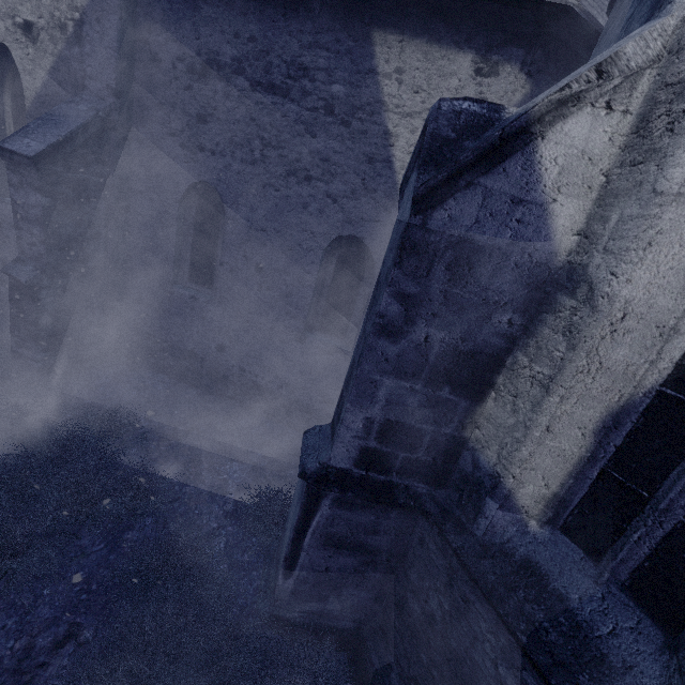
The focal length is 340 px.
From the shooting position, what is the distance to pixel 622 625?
2.18 m

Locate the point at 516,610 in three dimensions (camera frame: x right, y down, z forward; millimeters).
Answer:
(1239, 1910, 2439)

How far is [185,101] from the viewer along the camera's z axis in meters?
5.73

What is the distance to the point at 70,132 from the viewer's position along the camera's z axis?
5.27 metres

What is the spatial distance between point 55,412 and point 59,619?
322cm

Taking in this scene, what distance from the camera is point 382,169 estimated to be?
207 inches

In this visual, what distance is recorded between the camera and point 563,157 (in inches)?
84.3

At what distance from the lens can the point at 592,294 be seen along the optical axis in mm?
2178

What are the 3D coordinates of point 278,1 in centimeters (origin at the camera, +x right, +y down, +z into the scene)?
(-92, -492, 495)

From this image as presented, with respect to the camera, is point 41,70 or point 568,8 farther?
point 41,70

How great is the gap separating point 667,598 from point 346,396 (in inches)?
96.1

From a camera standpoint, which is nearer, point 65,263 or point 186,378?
point 65,263

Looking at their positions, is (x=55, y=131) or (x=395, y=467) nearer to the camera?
(x=395, y=467)

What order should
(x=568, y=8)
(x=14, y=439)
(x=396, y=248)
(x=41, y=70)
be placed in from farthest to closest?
(x=41, y=70), (x=14, y=439), (x=568, y=8), (x=396, y=248)

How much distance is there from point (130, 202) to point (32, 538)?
5.65 m

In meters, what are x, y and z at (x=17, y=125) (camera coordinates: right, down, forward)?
(-6.36, -4.24, 6.71)

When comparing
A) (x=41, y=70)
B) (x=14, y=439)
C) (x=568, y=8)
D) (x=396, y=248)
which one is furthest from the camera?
(x=41, y=70)

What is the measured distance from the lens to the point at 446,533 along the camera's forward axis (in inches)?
118

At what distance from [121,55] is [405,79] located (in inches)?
181

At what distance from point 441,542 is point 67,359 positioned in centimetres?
731

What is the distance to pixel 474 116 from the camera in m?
2.23

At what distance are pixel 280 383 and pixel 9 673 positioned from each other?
15.7 ft

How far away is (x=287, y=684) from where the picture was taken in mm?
3510
